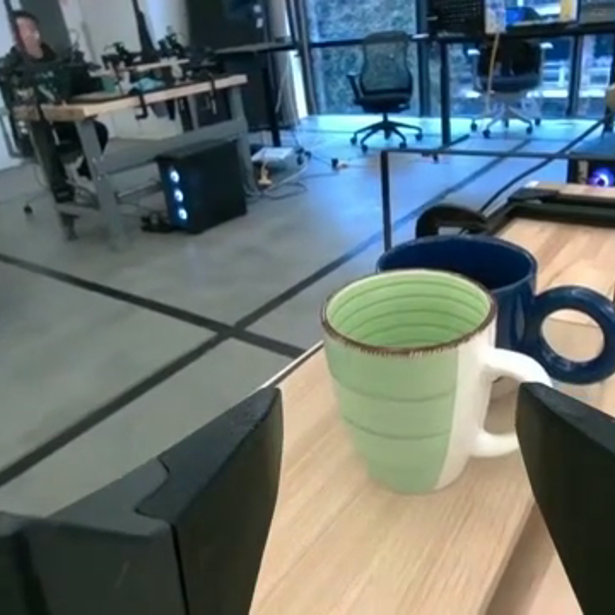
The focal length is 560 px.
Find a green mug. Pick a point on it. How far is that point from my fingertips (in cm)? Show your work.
Where the fingertips would meet: pixel (396, 410), depth ≈ 11.0 cm
Green mug: pixel (412, 402), depth ≈ 26.2 cm
Ahead = object depth − fingertip depth = 26.2 − 11.0 = 15.2 cm
Right of the fingertips ≈ 2.2 cm
Down from the fingertips ≈ 2.3 cm
Total distance = √(ahead² + right² + down²) = √(15.2² + 2.2² + 2.3²) = 15.5 cm
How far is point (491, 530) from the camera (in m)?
0.285
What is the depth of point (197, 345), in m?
2.351
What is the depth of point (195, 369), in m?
2.185
